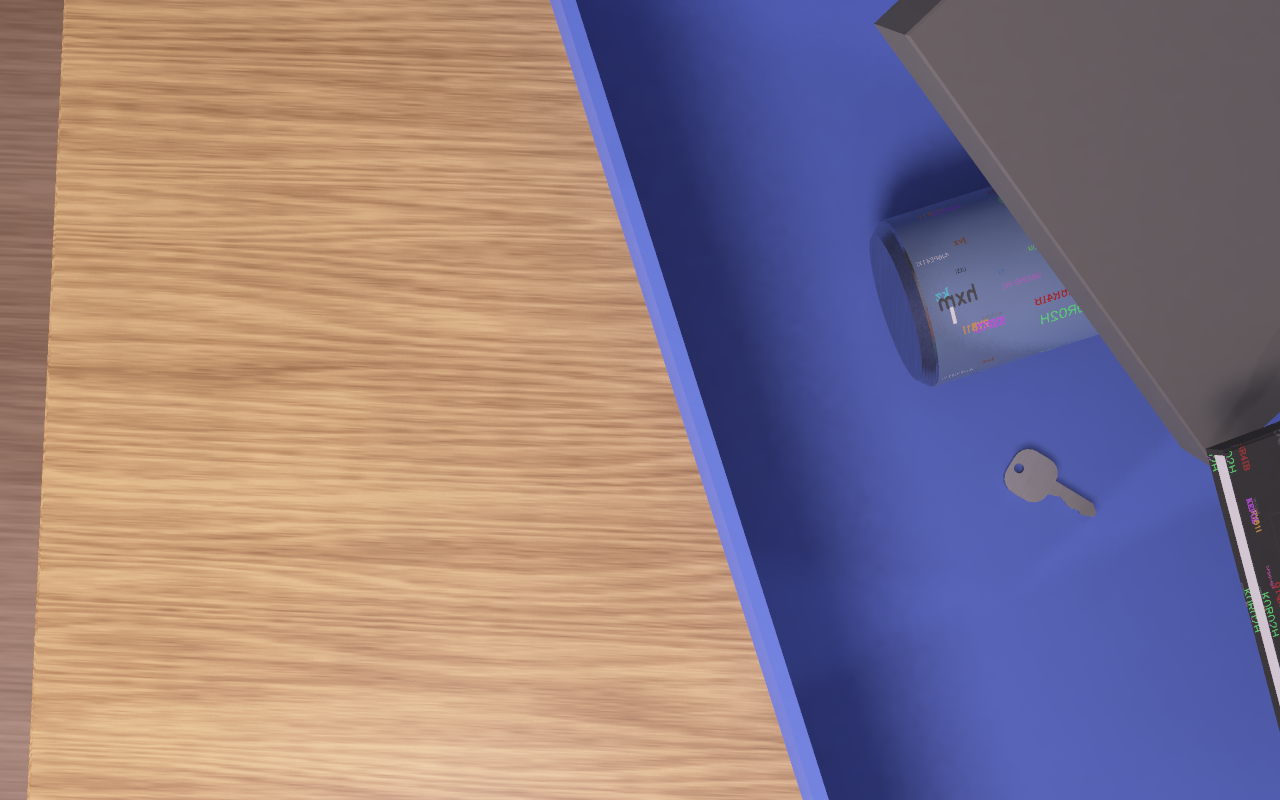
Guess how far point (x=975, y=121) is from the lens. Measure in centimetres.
48.3 centimeters from the camera.
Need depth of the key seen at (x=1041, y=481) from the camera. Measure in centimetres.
Roughly 61.8 centimeters.
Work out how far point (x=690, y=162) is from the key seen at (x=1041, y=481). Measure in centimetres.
About 19.0 centimeters, straight-line.
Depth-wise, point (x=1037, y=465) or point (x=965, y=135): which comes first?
Going with point (x=965, y=135).
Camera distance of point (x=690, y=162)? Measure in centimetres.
It's 62.3 centimeters away.
